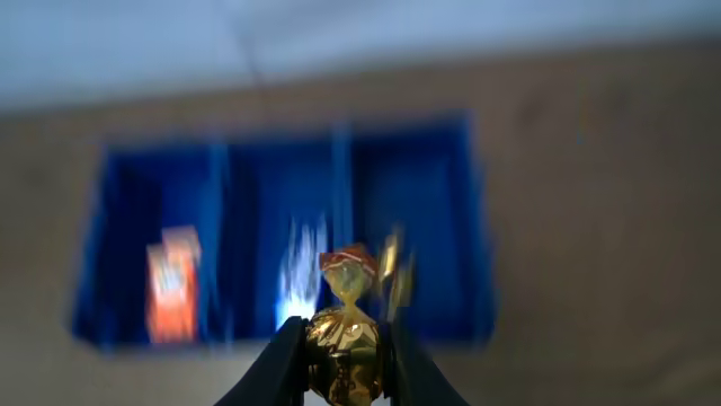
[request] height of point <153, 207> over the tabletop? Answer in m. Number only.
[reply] 0.040
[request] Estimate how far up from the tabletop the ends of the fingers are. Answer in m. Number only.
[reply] 0.230
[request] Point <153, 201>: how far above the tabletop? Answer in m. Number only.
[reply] 0.042
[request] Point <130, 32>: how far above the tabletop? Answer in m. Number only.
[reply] 0.086
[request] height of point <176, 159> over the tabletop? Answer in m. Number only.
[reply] 0.069
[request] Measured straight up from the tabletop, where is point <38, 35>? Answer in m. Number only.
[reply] 0.095
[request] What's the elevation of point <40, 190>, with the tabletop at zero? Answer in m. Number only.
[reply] 0.000
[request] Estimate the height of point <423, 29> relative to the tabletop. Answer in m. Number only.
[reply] 0.040
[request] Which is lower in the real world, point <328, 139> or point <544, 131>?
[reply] point <544, 131>
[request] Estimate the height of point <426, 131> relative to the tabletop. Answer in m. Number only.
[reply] 0.079
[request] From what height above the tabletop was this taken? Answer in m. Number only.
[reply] 0.333
